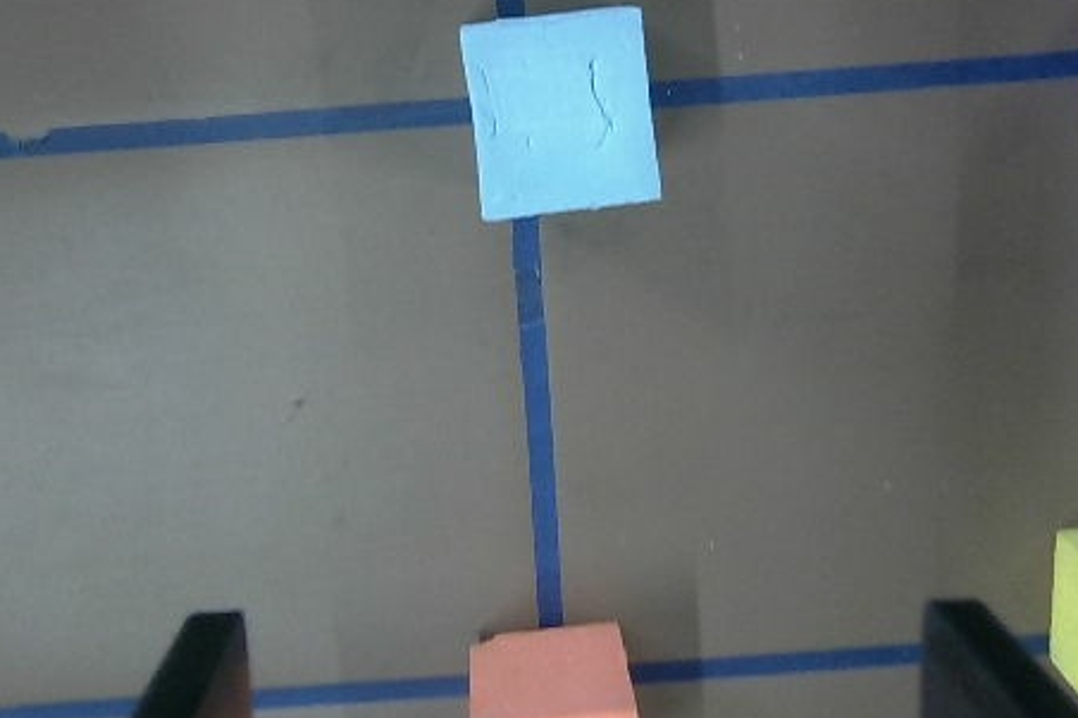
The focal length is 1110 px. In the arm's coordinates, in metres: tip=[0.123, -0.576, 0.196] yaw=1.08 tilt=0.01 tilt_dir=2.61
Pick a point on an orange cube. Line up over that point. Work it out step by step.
Orange cube: pixel (552, 695)
Where the gripper would land: (531, 322)
Offset right in the image ≈ 0.005 m
Offset up in the image ≈ -0.138 m
Image right, in the arm's axes = (cos(yaw), sin(yaw)) = (cos(1.08), sin(1.08)) = (0.471, 0.882)
Image up, in the arm's axes = (-sin(yaw), cos(yaw)) = (-0.882, 0.471)
Move = offset right × image right + offset up × image up = 0.005 × (0.471, 0.882) + (-0.138) × (-0.882, 0.471) = (0.124, -0.061) m
Target = tip + move = (0.123, -0.576) + (0.124, -0.061) = (0.247, -0.637) m
Distance to move = √(0.124² + (-0.061)²) = 0.138 m
Lined up before moving (within 0.02 m)? 0.138 ≥ 0.02, so no
